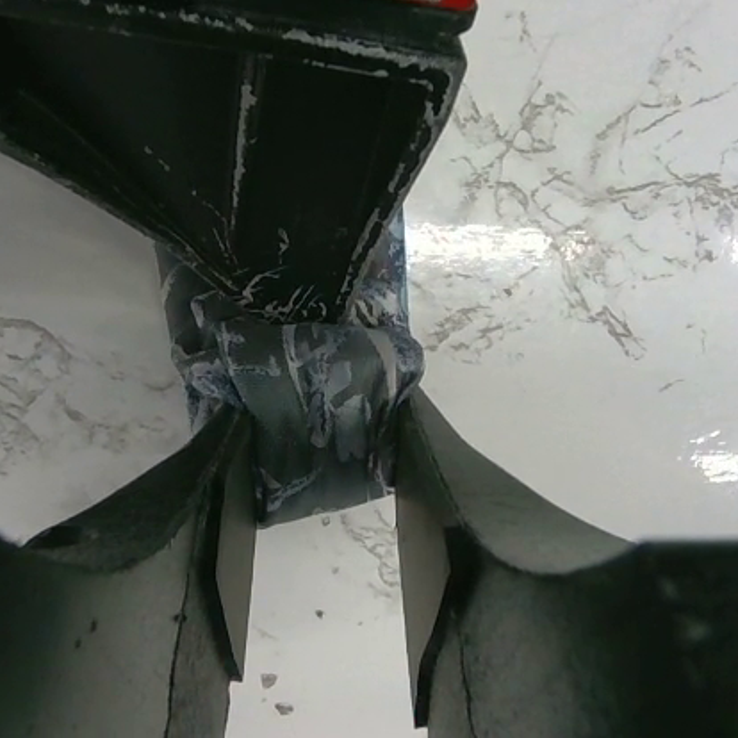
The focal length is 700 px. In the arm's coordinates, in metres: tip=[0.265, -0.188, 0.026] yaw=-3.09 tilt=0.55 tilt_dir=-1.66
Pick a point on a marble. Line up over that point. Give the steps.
Marble: at (651, 204)
Spot straight below the gripper: (326, 400)
Gap right in the picture ≈ 0.080 m
Gap up in the picture ≈ 0.036 m
Picture right, in the arm's axes = (cos(yaw), sin(yaw)) = (cos(-3.09), sin(-3.09)) = (-0.999, -0.052)
Picture up, in the arm's axes = (-sin(yaw), cos(yaw)) = (0.052, -0.999)
Move = gap right × picture right + gap up × picture up = 0.080 × (-0.999, -0.052) + 0.036 × (0.052, -0.999) = (-0.078, -0.040) m
New position = tip + move = (0.265, -0.188) + (-0.078, -0.040) = (0.187, -0.228) m
Distance to move = √((-0.078)² + (-0.040)²) = 0.088 m
Lined up to begin with (within 0.02 m)? 0.088 ≥ 0.02, so no
